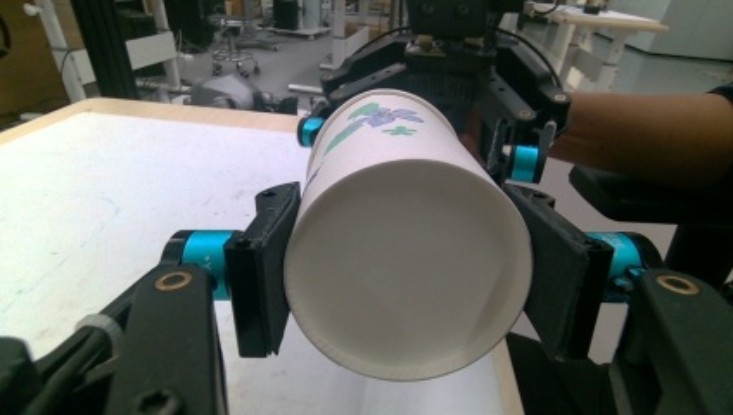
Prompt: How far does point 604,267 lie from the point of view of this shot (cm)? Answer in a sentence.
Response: The depth of point 604,267 is 6.9 centimeters.

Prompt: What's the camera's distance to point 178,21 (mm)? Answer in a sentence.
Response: The estimated depth of point 178,21 from the camera is 3296 millimeters.

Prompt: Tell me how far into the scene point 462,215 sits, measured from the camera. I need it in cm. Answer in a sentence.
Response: Seen from the camera, point 462,215 lies at a depth of 7.6 centimeters.

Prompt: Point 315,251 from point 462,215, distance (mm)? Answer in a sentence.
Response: The Euclidean distance from point 315,251 to point 462,215 measures 31 millimeters.

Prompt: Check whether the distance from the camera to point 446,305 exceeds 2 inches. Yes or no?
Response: yes

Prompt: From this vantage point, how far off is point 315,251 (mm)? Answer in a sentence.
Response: Relative to the camera, point 315,251 sits at a depth of 78 millimeters.

